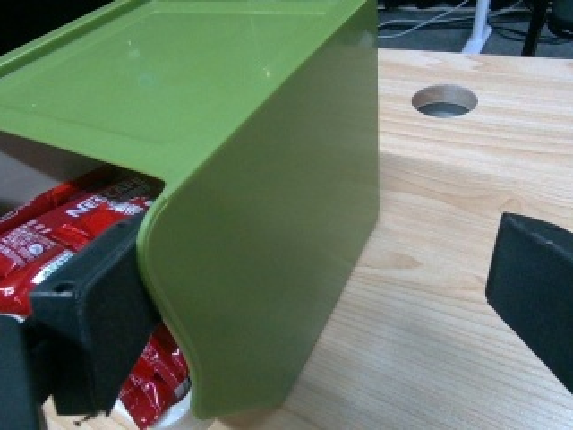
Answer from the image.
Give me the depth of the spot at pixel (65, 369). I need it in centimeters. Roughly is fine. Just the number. 6
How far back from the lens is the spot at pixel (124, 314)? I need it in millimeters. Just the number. 68
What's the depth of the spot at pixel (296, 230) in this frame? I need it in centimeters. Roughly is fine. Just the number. 14
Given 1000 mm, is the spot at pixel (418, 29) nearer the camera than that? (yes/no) No.
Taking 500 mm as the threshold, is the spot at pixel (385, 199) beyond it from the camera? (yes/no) No.
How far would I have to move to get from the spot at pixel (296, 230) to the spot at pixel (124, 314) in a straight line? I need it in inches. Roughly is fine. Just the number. 3
